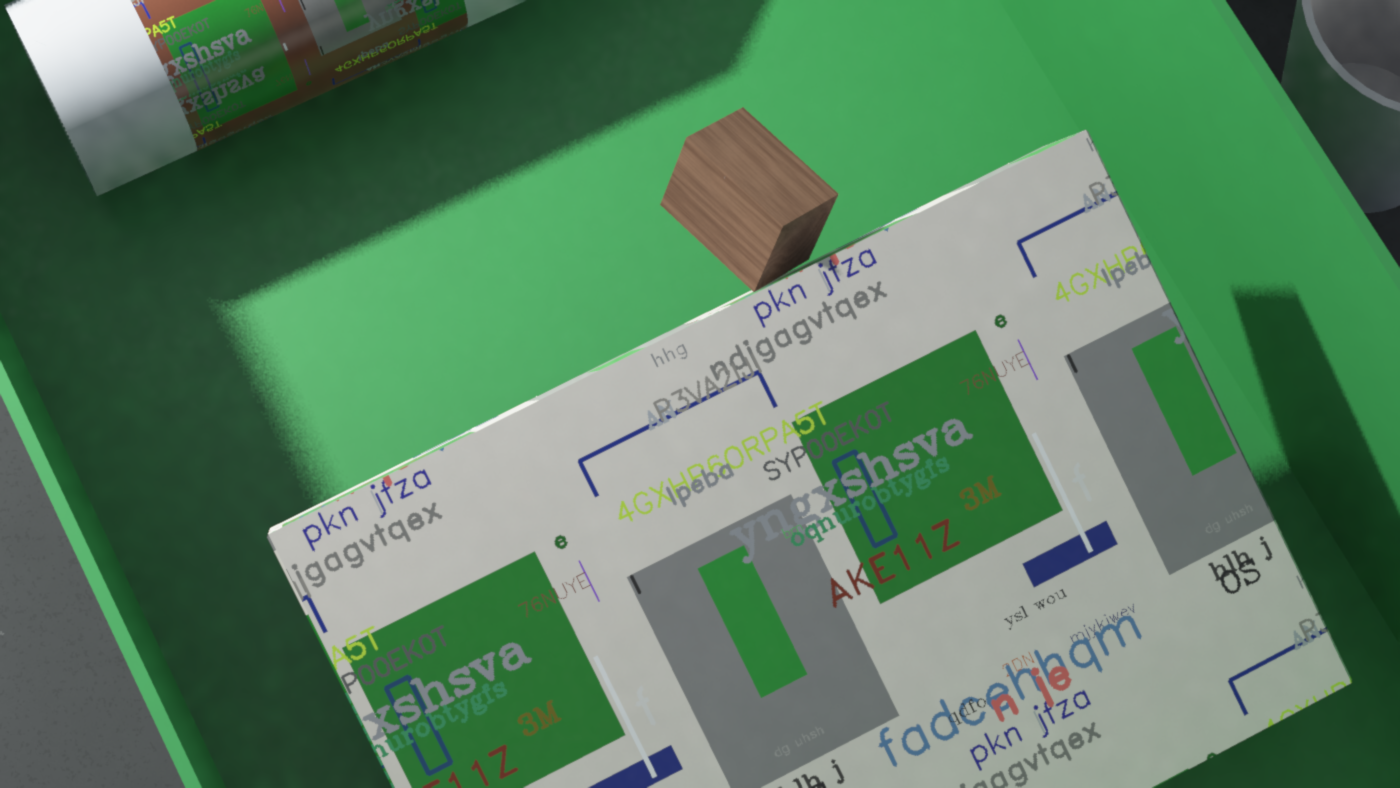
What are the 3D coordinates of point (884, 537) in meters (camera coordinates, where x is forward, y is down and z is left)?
(0.909, 0.046, -0.059)

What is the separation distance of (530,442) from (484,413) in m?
0.14

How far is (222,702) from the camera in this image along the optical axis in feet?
3.27

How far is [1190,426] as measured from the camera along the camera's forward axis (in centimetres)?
92.3

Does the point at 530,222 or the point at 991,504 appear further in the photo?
the point at 530,222

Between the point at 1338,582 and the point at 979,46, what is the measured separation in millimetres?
245

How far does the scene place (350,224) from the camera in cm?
106.0

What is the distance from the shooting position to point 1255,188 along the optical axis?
3.105ft

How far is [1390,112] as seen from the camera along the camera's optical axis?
38.05 inches

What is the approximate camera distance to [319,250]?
1056mm

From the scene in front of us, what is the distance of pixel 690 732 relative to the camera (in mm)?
899

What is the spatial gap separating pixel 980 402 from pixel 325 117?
0.30 m

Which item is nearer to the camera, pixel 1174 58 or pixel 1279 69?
pixel 1174 58

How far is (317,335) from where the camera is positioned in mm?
1045

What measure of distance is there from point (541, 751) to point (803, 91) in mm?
309

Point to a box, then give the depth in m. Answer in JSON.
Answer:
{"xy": [840, 537], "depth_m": 0.907}

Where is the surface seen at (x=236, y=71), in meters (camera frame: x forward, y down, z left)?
(1.014, -0.115, 0.166)

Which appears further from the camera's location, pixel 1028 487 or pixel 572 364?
pixel 572 364
